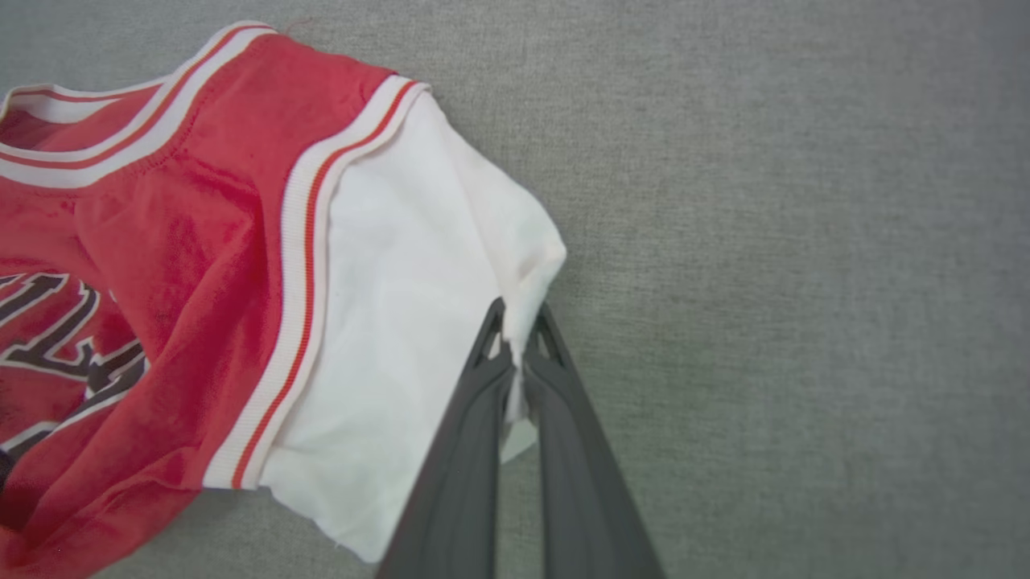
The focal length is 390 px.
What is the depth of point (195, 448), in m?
0.136
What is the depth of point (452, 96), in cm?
15.5
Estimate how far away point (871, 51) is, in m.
0.138
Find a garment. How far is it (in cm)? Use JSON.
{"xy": [269, 240], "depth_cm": 14.3}
